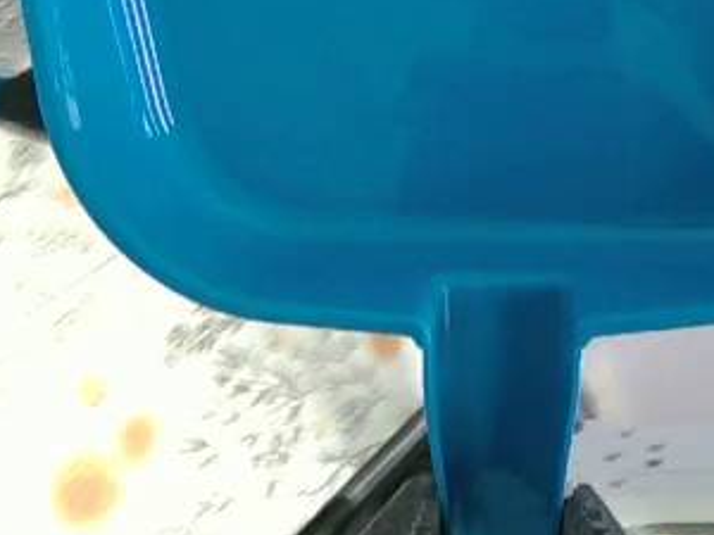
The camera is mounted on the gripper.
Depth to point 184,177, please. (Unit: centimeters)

14.0 cm.

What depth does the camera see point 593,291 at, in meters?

I'd estimate 0.125 m.

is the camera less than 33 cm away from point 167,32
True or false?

True.

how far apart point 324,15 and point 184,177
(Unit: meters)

Best guess: 0.030 m.

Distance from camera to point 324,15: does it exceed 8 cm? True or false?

True.

